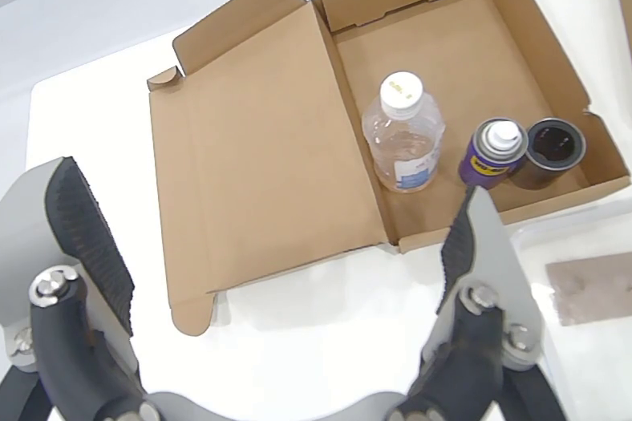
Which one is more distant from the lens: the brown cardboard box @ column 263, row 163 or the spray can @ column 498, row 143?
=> the brown cardboard box
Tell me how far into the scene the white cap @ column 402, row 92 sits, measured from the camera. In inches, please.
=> ~10.8in
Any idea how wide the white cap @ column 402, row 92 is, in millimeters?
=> ~30mm
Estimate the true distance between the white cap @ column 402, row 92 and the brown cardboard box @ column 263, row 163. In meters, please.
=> ~0.212m
